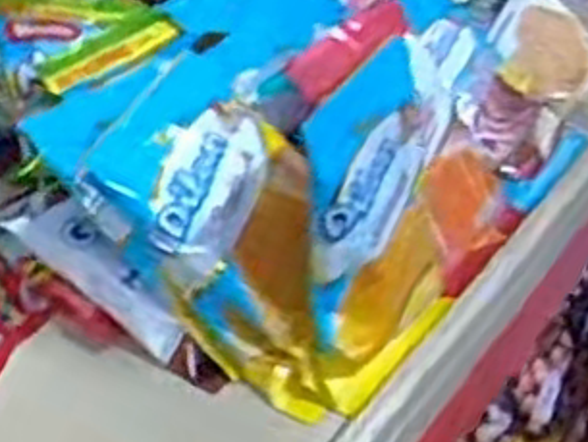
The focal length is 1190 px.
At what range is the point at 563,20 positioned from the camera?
0.60m

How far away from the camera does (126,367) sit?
0.41 meters

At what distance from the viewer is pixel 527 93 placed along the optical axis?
548mm

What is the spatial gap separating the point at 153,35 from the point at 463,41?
137 mm

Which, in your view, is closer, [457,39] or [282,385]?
[282,385]

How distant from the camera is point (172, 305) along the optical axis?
1.341 feet

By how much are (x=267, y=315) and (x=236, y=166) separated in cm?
5.2

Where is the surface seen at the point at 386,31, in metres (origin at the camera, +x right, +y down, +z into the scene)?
(0.036, -0.074, 0.470)

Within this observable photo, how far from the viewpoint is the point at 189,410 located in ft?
1.31

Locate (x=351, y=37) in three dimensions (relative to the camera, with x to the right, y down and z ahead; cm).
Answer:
(2.2, -7.0, 45.7)

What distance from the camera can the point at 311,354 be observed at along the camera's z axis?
39.5 centimetres

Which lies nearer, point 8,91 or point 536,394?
point 8,91

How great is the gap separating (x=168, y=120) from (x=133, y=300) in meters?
0.06

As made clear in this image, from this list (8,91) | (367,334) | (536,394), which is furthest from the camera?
(536,394)

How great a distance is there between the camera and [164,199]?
0.39 meters

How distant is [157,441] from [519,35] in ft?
0.97

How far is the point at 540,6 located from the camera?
0.60 meters

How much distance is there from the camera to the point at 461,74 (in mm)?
517

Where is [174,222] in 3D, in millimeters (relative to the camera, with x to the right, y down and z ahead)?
(-39, 1, 388)

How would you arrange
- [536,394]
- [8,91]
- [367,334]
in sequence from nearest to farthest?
[367,334] < [8,91] < [536,394]

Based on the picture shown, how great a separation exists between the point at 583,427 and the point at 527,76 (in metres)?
0.34

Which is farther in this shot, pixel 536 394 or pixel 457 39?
pixel 536 394
